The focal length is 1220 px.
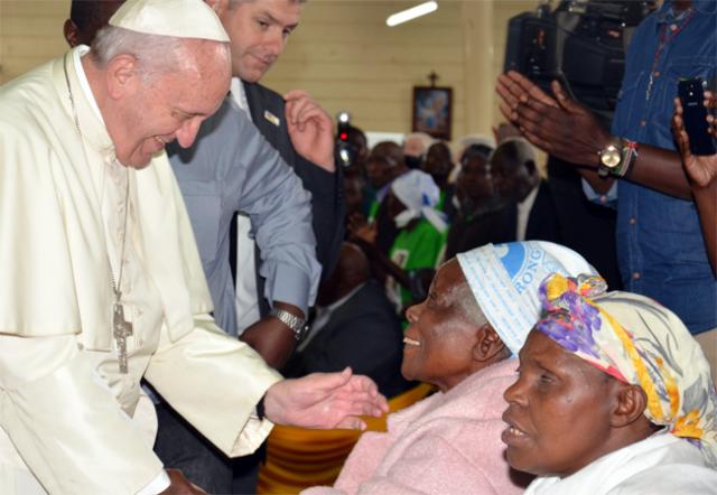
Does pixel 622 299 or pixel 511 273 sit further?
pixel 511 273

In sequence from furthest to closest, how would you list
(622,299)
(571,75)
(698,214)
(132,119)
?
(571,75) → (698,214) → (132,119) → (622,299)

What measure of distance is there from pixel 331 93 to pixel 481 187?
8.20 metres

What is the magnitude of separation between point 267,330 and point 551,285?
1571 millimetres

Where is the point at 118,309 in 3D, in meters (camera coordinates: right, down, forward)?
(-0.59, 0.15, 3.03)

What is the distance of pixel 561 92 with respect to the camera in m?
3.88

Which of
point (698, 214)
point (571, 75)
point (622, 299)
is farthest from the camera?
point (571, 75)

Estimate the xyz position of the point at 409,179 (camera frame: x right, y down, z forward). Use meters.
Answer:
(0.37, -0.49, 8.90)

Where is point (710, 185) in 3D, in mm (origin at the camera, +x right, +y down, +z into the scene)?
(970, -171, 3365)

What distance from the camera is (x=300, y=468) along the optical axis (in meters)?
4.81

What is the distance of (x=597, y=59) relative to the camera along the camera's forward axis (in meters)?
4.30

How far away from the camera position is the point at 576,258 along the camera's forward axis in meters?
3.15

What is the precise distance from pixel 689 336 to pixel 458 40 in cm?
1365

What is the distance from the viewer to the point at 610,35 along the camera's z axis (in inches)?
170

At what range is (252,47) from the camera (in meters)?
3.82

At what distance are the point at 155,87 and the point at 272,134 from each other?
1352 millimetres

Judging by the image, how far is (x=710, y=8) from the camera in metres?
3.58

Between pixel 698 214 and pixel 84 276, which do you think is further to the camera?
pixel 698 214

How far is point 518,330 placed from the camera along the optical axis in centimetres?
308

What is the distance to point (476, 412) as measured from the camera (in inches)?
116

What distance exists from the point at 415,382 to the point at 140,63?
353 cm

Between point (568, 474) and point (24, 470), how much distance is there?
1253 mm

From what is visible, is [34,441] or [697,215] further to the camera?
[697,215]
